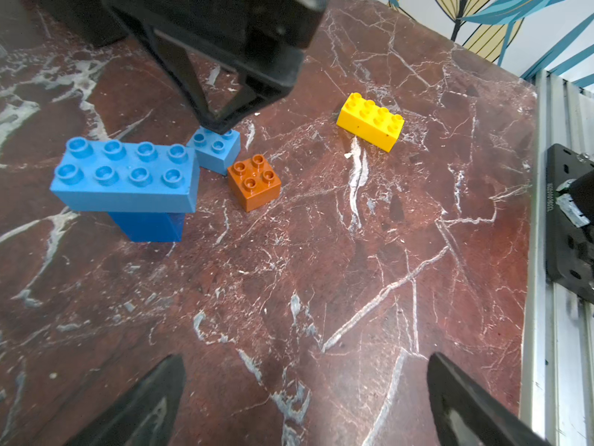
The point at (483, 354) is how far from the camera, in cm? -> about 18.5 cm
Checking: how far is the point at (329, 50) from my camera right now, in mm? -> about 336 mm
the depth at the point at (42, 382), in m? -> about 0.137 m
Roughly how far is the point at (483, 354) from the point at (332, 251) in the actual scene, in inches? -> about 5.3 in
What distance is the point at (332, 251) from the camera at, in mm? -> about 202 mm
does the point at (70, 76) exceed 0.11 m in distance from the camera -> yes
